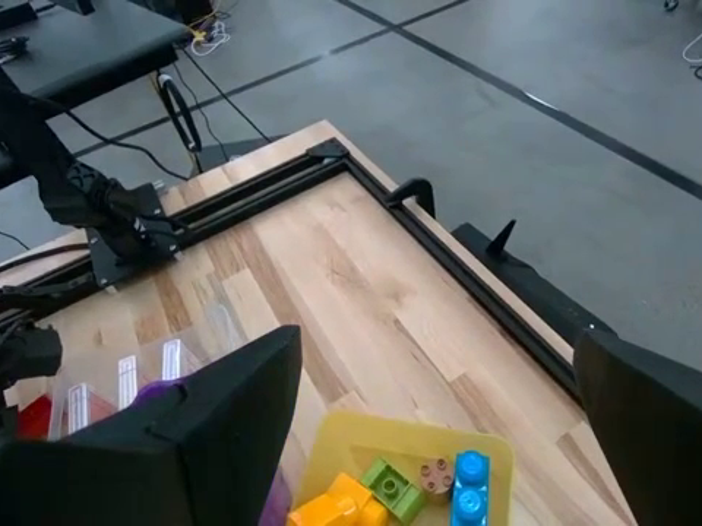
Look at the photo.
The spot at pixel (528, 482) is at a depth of 0.45 m.
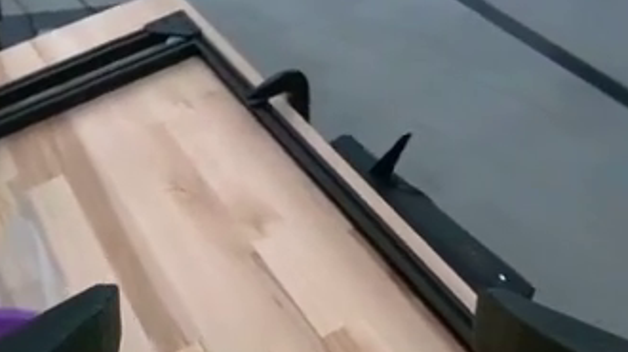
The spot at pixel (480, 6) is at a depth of 2.40 m.
